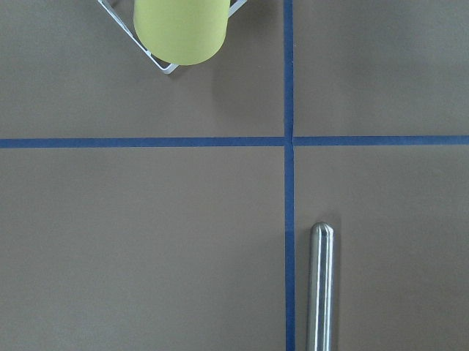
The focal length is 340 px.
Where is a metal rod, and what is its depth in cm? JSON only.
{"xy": [321, 262], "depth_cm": 35.3}
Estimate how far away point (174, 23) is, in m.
0.241
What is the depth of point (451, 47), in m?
0.355
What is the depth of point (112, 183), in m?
0.359
